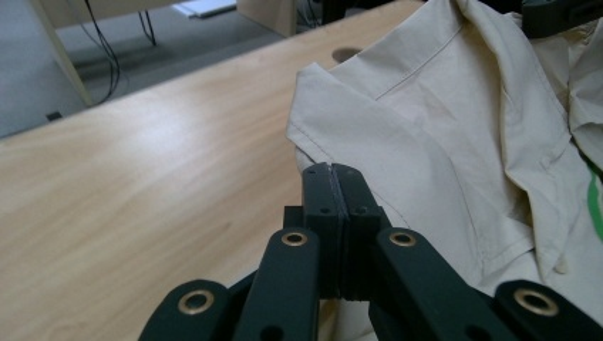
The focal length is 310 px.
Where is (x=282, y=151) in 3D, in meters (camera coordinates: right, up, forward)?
(-0.016, 0.016, 0.254)

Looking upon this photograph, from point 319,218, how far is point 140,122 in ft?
0.81

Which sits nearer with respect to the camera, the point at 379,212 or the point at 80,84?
the point at 379,212

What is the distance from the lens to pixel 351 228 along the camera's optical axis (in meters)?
0.08

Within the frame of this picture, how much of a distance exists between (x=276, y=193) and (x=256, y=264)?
5.6 cm

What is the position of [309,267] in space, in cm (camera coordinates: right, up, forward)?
(0.2, -1.9, 6.1)

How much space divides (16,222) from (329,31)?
384 millimetres

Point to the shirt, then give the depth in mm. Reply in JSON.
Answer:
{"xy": [428, 120], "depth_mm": 189}

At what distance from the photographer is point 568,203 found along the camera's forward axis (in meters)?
0.20

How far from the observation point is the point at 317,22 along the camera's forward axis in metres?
2.00

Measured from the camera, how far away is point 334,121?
0.523 ft

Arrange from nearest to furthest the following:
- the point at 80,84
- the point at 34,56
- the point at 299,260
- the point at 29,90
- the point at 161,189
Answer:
1. the point at 299,260
2. the point at 161,189
3. the point at 80,84
4. the point at 29,90
5. the point at 34,56

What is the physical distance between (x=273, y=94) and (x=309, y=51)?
0.341 ft

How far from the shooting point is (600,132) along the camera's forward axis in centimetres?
22.7

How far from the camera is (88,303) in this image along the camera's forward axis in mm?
166

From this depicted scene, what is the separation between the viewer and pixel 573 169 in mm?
220

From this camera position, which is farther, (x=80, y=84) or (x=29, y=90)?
(x=29, y=90)

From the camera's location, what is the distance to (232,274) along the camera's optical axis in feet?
0.59
